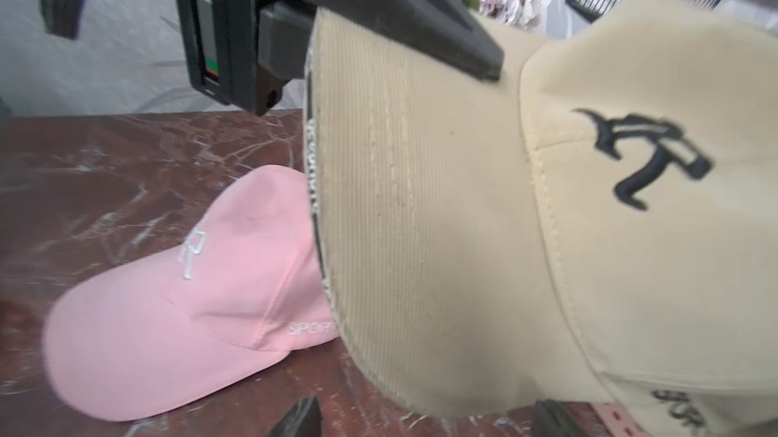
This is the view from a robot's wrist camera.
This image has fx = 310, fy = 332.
Figure out whether the pink baseball cap near (194,317) lies left or right of the hand.
A) left
B) right
Answer:
A) left
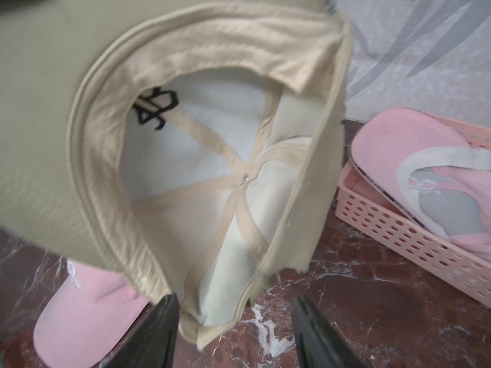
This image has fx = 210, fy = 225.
Figure out whether the brim near (79,330) lies left or right of the hand.
A) left
B) right
Answer:
A) left
